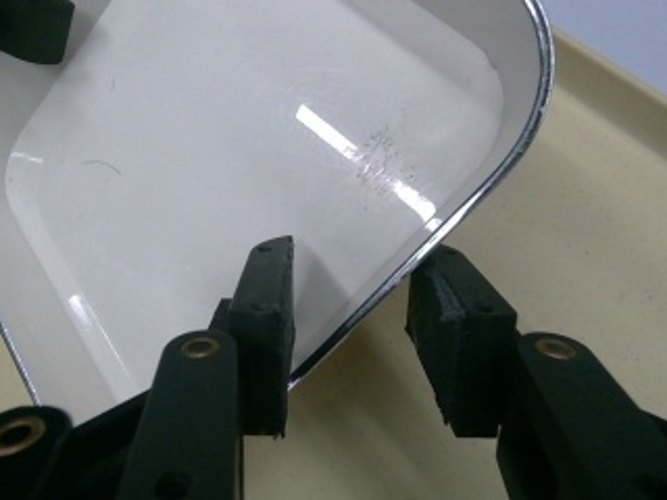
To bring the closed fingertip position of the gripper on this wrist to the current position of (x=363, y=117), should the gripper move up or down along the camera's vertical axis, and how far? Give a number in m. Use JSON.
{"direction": "up", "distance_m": 0.041}

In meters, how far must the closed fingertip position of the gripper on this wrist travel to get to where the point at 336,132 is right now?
0.04

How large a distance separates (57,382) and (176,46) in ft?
0.34

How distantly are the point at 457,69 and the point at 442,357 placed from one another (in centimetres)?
6.7

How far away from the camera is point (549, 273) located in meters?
0.13

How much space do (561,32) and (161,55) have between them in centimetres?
13.0

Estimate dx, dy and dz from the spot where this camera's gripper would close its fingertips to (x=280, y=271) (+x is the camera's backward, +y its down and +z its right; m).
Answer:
(0.027, -0.004, -0.014)

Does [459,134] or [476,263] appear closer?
[459,134]

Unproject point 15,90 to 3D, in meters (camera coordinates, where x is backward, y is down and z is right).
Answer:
(-0.152, -0.056, -0.111)

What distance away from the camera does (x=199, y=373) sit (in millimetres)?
62

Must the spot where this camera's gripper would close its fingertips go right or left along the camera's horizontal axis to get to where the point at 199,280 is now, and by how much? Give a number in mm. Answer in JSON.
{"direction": "left", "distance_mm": 40}

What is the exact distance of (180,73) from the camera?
139 mm

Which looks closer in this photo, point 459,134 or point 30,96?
point 459,134

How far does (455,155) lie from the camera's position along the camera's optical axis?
0.10 meters

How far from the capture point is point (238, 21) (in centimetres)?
13.4

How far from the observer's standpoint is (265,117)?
0.12 metres

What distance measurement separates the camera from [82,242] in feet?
0.46

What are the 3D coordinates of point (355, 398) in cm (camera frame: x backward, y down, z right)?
(-12.2, 4.0, 0.6)

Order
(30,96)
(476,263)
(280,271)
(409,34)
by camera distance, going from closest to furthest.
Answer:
1. (280,271)
2. (409,34)
3. (476,263)
4. (30,96)

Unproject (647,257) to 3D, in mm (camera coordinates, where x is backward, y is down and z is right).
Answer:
(-128, 2, 87)

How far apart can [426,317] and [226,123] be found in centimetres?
8.1

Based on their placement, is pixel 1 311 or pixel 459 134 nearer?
pixel 459 134

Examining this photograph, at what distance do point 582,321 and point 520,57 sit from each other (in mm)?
72

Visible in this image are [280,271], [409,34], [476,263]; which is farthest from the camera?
[476,263]

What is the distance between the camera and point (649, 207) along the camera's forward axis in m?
0.13

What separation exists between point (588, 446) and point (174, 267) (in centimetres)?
10.5

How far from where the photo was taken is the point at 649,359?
11.9 centimetres
